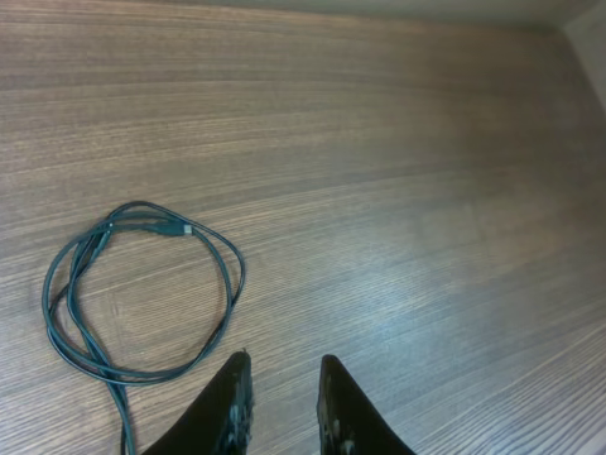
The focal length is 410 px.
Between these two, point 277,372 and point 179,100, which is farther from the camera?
point 179,100

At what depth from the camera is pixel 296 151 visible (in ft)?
1.444

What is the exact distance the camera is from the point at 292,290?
0.390 metres

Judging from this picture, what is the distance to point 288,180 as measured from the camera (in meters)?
0.425

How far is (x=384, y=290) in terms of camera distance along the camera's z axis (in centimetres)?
43.8

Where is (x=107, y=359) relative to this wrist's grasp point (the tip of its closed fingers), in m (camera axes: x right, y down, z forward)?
(-0.143, 0.066, 0.208)

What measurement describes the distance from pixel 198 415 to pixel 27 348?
11.37 inches

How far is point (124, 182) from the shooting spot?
348 millimetres

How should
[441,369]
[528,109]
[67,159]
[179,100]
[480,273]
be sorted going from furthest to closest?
[528,109]
[480,273]
[441,369]
[179,100]
[67,159]

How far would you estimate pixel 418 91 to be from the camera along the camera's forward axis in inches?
22.16

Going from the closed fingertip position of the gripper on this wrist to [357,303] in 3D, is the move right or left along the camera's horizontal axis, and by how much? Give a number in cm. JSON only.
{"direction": "right", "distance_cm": 6.0}

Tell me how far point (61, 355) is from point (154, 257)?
0.099 meters

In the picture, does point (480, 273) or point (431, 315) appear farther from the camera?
point (480, 273)

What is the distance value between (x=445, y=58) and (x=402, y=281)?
1.193 ft

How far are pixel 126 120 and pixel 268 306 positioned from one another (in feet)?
0.695

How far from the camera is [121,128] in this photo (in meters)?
0.360

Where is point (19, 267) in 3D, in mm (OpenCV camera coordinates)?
(-211, 30, 295)

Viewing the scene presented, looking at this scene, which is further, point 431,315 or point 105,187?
point 431,315

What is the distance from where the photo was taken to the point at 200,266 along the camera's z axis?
14.03 inches

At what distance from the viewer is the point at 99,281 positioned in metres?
0.316

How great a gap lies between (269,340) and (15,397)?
7.57 inches

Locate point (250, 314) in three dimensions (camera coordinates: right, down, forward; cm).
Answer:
(-4.7, 7.7, 36.5)

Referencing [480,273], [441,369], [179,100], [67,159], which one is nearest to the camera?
[67,159]

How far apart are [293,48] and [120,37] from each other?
19.2 cm

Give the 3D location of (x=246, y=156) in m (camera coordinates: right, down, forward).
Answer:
(-0.057, -0.072, 0.411)

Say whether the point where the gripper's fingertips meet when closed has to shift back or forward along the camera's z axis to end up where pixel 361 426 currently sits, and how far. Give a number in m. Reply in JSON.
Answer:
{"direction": "back", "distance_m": 0.033}

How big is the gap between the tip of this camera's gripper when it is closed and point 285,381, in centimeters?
28.5
